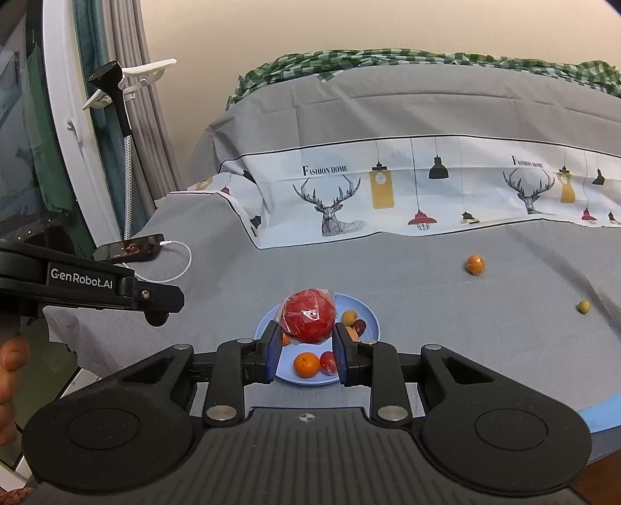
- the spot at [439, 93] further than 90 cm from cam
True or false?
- False.
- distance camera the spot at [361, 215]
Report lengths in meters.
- 0.782 m.
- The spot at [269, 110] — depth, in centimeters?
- 77.6 cm.
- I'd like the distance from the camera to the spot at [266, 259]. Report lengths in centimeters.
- 70.7 cm.
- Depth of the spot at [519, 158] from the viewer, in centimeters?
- 62.6 cm.
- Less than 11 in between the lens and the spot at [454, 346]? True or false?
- False.
